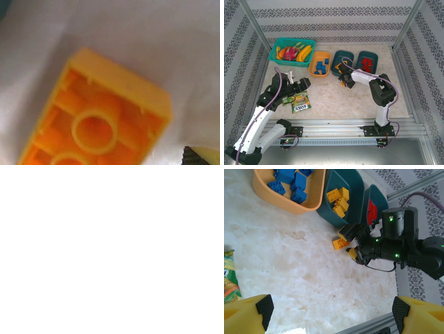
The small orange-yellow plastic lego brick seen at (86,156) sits 0.089 meters from the camera.
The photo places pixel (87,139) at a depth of 0.088 meters.
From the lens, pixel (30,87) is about 0.110 meters away.
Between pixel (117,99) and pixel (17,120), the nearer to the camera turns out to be pixel (117,99).
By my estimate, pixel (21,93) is 0.111 meters from the camera.
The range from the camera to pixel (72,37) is 0.101 meters.
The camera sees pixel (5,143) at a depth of 0.119 meters.
